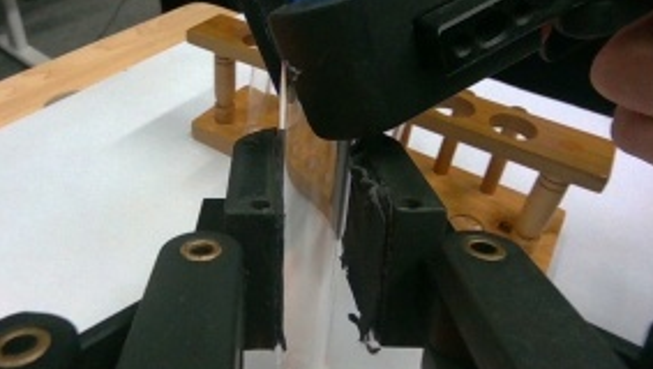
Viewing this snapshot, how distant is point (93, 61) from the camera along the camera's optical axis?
462mm

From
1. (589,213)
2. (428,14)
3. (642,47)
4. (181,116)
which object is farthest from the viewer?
(181,116)

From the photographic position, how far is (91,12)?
188.9cm

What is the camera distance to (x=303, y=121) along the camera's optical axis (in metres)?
0.074

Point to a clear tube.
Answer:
(308, 268)

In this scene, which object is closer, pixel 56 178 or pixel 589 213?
pixel 56 178

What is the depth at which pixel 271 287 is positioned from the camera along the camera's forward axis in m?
0.082

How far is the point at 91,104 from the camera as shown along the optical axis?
373 mm

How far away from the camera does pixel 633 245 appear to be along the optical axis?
32.8cm

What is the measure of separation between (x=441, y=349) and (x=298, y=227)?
0.093ft

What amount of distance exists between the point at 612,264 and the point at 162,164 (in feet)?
0.926

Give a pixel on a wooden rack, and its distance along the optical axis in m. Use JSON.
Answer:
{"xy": [513, 139], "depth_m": 0.248}

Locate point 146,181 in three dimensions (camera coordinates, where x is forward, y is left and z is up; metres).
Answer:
(0.318, 0.118, 0.002)

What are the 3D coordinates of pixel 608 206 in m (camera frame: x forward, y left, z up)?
(0.352, -0.182, -0.014)

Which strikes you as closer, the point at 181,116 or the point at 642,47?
the point at 642,47

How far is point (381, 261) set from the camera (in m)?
0.078

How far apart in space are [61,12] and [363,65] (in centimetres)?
218.9

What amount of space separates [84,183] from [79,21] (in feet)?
5.994

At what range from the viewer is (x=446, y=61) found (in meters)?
0.077
